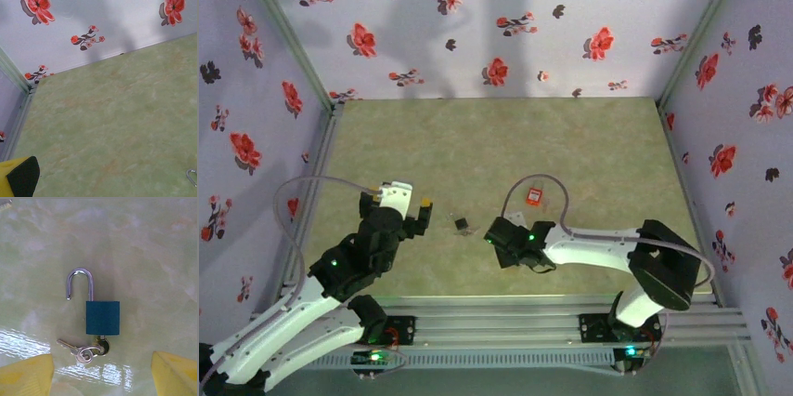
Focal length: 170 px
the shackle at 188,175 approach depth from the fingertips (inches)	5
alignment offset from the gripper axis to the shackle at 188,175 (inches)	5 right, 7 down
